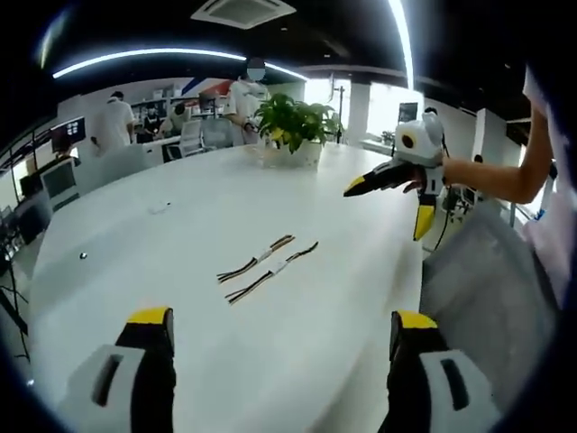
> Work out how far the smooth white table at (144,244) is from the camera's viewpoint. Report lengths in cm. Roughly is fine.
29 cm from the camera.
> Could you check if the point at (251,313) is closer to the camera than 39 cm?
yes
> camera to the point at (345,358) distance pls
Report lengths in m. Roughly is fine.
It's 0.16 m away.
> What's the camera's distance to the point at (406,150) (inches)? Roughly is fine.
I'd estimate 9 in.
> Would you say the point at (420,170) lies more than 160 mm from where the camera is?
yes
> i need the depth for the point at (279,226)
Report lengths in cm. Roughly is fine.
Maybe 38 cm.
